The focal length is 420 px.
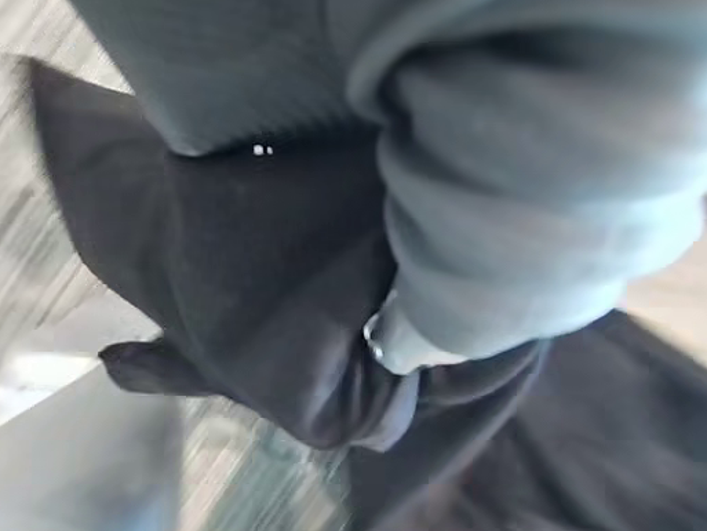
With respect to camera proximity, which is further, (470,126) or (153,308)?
(153,308)

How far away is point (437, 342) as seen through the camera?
77 mm

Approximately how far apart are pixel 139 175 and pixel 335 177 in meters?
0.07

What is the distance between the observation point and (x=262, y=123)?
0.279ft

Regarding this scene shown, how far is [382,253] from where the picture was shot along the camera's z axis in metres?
0.09

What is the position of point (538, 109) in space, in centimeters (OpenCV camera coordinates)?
(2.1, -1.8, 4.9)

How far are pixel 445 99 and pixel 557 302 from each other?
0.04 meters

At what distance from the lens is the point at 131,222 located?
0.12 m

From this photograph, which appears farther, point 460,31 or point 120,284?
point 120,284

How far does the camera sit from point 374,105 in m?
0.06

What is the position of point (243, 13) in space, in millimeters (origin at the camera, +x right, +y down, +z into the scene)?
(-17, -39, 68)

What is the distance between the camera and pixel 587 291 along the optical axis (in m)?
0.06

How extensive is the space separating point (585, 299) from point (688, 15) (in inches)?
1.47

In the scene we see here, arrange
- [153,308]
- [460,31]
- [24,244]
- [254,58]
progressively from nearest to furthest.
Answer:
[460,31], [254,58], [153,308], [24,244]

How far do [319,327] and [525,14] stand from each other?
0.06m

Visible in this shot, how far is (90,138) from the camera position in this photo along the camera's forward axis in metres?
0.13

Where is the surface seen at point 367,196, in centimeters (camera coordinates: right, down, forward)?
(0.3, -1.4, 8.6)

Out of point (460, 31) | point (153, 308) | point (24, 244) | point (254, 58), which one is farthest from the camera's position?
point (24, 244)

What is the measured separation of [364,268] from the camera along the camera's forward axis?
86mm

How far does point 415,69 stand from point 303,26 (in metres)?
0.02

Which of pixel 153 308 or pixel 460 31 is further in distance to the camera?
pixel 153 308

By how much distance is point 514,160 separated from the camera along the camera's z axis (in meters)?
0.05

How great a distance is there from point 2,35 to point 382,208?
2.788 feet
